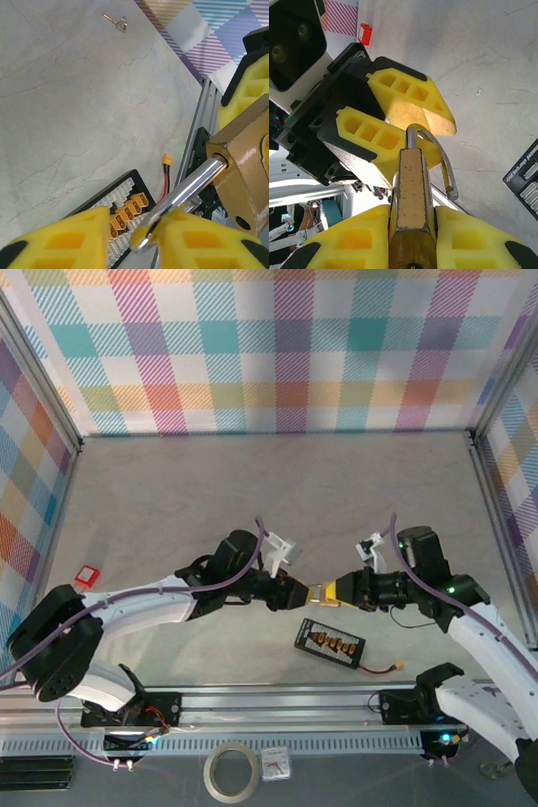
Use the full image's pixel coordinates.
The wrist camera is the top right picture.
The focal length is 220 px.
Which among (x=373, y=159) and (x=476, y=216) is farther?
(x=476, y=216)

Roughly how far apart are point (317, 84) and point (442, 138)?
0.747ft

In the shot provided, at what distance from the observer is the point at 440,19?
339 mm

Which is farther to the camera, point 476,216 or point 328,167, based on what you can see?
point 476,216

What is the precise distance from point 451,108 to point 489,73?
0.255ft

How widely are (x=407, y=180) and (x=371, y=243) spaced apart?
2.2cm

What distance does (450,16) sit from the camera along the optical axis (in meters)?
0.320

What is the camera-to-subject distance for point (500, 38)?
0.251m

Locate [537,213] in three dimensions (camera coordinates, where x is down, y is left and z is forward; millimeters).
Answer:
(76, -128, 205)

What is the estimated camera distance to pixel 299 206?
1.218 metres

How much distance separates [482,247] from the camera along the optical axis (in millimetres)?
69

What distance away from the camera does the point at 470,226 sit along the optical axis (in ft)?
0.235

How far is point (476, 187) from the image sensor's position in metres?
0.292

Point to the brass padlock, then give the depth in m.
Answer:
[411,185], 0.073 m

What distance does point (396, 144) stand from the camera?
0.410ft

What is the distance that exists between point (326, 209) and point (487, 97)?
840 millimetres

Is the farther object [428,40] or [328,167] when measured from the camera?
[428,40]

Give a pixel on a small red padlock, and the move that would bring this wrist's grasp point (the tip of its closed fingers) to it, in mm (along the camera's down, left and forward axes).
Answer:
(365,33), offset (-296, 101, 477)

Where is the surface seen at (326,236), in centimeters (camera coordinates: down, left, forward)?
(3.1, 2.4, 6.8)
